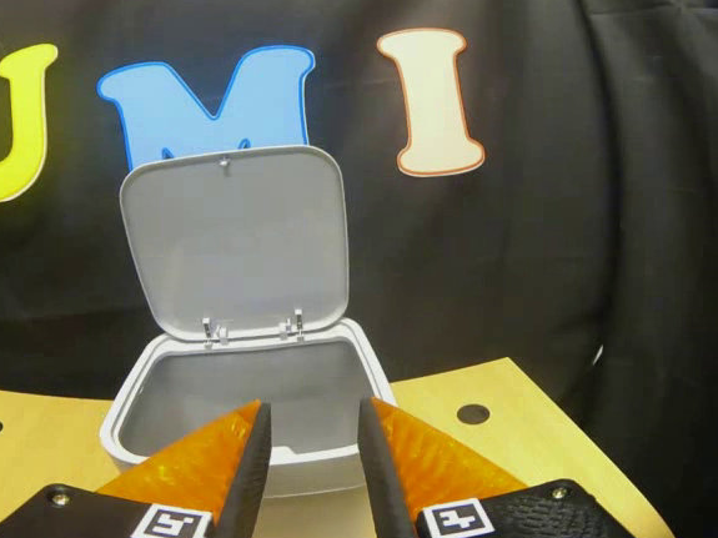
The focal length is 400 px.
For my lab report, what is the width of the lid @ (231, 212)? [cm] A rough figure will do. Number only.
20

